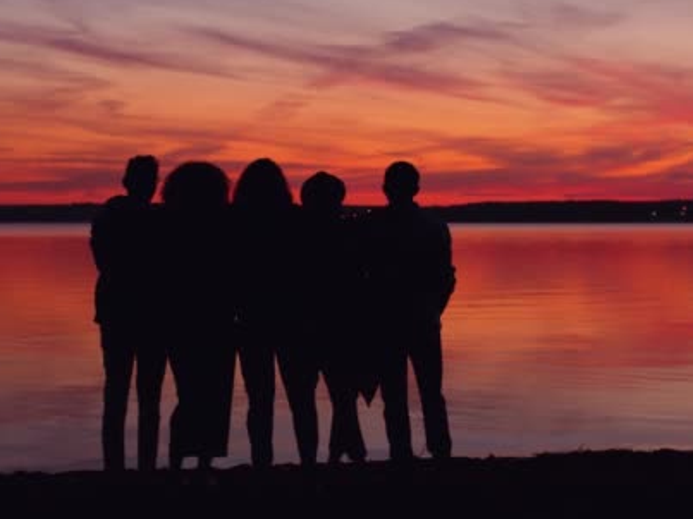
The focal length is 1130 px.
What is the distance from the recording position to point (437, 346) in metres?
8.40

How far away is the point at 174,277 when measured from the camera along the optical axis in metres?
7.61

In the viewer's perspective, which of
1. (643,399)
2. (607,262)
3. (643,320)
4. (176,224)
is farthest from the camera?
(607,262)

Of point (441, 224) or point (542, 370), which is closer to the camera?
point (441, 224)

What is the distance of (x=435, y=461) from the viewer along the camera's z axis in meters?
7.64

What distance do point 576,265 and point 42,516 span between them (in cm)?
5610

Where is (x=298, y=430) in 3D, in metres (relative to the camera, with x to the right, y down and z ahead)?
(-0.34, 1.21, 8.00)

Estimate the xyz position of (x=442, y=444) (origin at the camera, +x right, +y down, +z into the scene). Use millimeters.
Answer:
(726, 1395, 8601)

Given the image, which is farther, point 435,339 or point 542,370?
point 542,370

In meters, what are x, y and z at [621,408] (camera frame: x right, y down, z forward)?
(4.00, 2.16, 16.67)

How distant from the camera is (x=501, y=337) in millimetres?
25093

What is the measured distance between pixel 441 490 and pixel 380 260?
1.98 meters

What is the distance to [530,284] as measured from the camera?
4321 cm

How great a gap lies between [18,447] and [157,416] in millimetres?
6338

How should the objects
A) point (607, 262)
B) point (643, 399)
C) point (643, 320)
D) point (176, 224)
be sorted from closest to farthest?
point (176, 224) → point (643, 399) → point (643, 320) → point (607, 262)

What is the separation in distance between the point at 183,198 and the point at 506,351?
15922 mm

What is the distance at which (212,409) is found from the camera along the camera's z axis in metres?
7.80

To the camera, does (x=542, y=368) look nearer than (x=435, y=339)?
No

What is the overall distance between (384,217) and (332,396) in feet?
4.50

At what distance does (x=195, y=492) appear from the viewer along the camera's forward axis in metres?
6.55

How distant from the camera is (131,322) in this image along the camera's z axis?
7572mm

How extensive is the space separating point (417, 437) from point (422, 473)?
6858mm

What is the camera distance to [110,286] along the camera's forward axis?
755 centimetres
